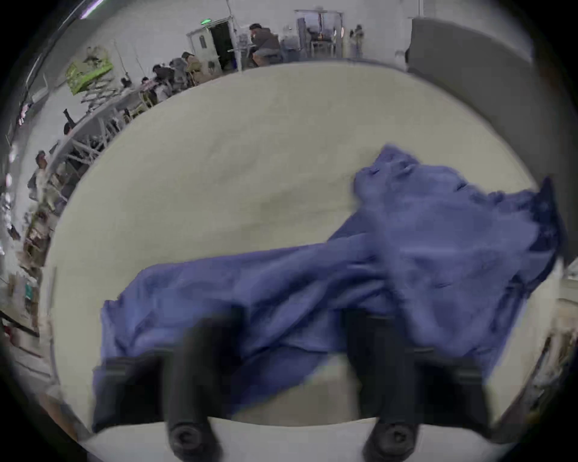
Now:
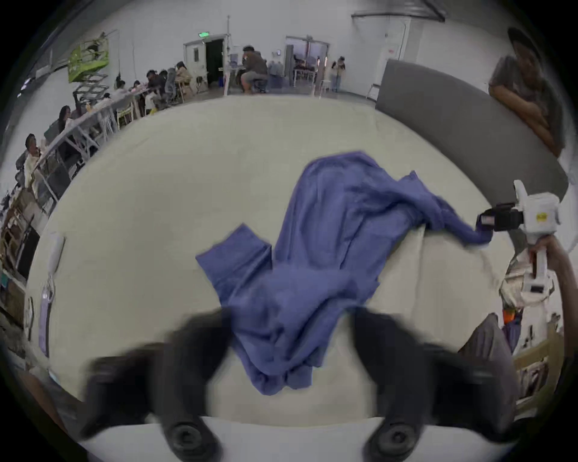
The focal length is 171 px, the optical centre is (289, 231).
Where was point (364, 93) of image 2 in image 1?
[390, 60]
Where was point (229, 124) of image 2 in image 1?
[220, 99]
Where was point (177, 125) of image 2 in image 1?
[165, 114]
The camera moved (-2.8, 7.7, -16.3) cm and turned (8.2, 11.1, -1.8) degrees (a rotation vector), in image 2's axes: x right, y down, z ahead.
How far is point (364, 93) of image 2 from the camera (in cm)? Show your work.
Same point in image 1: (390, 60)
Lens distortion: too large to triangulate
Depth ~ 557.0 cm
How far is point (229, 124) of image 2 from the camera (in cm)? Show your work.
Same point in image 1: (220, 99)
Lens distortion: too large to triangulate
Depth ~ 51.5 cm
